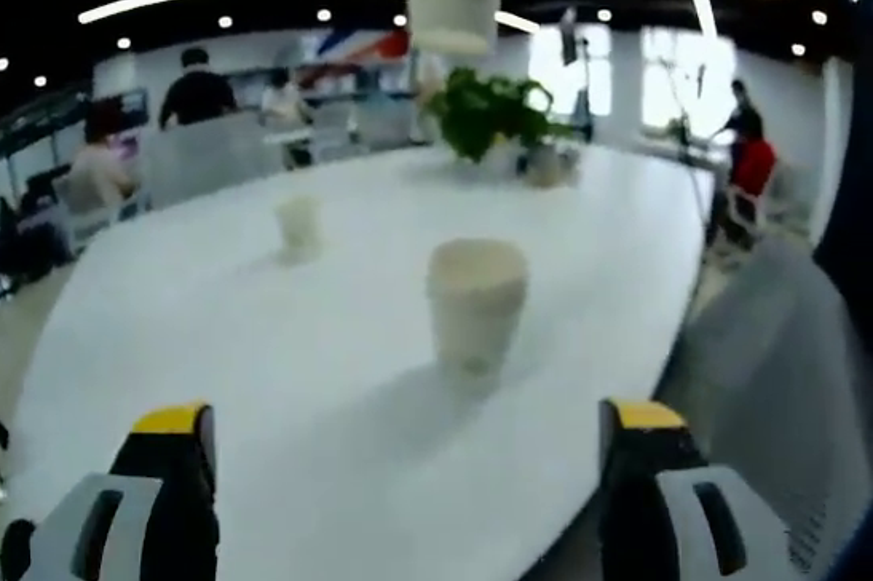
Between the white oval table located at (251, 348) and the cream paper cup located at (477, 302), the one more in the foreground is the cream paper cup.
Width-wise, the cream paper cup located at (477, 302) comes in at 63 millimeters.
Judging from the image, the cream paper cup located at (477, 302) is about 105 millimeters long.
